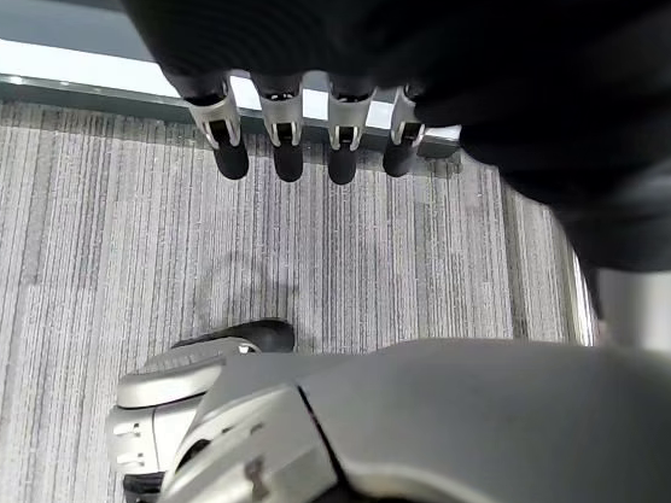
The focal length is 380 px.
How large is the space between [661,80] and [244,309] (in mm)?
582

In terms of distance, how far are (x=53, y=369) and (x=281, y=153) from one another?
0.540 meters

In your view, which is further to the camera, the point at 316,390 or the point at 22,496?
the point at 22,496

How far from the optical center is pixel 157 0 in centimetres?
6.7

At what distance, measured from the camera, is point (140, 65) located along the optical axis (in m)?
0.456

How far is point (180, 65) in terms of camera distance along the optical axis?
3.35 inches

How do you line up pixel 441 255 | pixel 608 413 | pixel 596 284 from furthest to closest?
pixel 441 255 > pixel 596 284 > pixel 608 413

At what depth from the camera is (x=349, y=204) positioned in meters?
0.664

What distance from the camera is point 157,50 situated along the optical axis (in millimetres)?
81

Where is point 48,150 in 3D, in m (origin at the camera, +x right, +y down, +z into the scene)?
(-0.418, -0.148, 0.553)

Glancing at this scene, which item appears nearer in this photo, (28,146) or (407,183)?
(28,146)

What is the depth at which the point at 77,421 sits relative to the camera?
1.670ft

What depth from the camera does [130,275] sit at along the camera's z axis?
0.556 metres

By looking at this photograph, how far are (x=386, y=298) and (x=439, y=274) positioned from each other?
0.115m

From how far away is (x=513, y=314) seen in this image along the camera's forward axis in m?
0.711

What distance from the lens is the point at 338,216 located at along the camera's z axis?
2.146 ft

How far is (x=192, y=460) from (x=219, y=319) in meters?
0.501

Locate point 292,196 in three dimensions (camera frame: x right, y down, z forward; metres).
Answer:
(-0.073, -0.095, 0.638)

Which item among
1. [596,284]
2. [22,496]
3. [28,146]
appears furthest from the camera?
[28,146]

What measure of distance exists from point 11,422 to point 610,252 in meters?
0.677

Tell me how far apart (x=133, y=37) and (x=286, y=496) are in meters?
0.549

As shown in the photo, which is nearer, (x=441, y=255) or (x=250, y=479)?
(x=250, y=479)

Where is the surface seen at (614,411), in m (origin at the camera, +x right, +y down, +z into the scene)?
(0.047, 0.027, 0.062)
